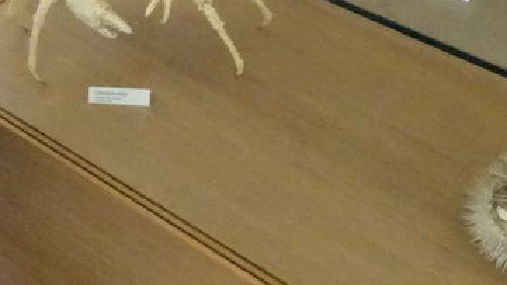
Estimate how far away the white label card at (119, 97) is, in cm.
132.3
